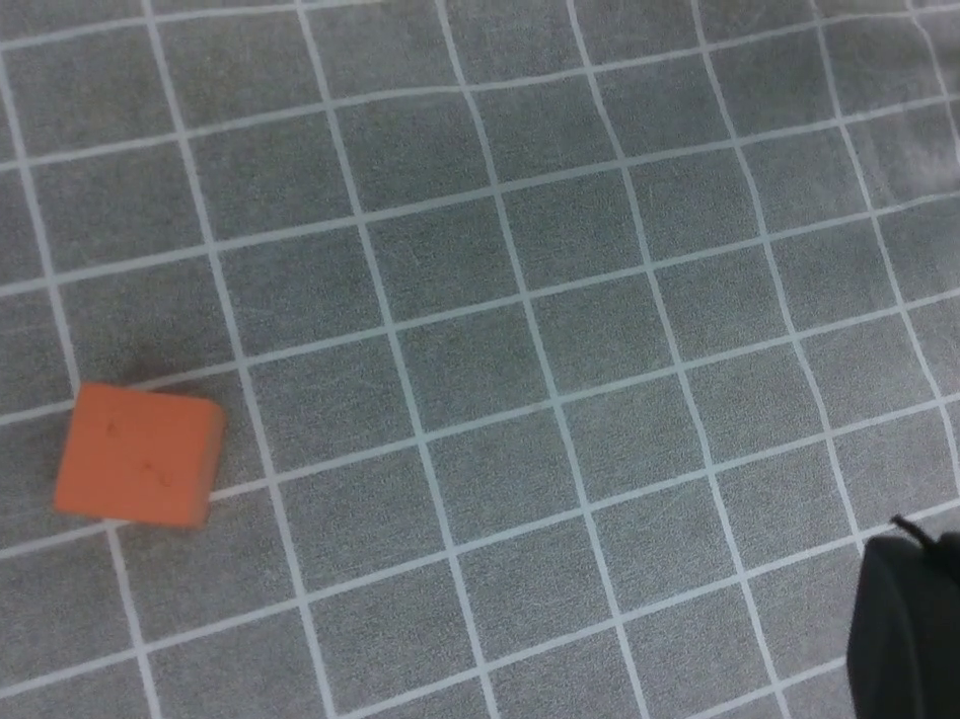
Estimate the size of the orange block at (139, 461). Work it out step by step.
True size ≈ 3.6 cm
Opposite edges: (131, 522), (150, 391)
Size in pixels = √((150 - 131)² + (522 - 391)²) = 132 px
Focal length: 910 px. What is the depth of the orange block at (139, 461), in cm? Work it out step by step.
Distance = focal length · true size / size in pixels = 910 · 3.6 / 132 = 24.8 cm
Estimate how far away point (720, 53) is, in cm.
36.6
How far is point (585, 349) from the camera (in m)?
0.330
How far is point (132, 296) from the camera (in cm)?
29.3
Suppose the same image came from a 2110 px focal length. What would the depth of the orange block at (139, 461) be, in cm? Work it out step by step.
Distance = focal length · true size / size in pixels = 2110 · 3.6 / 132 = 57.5 cm
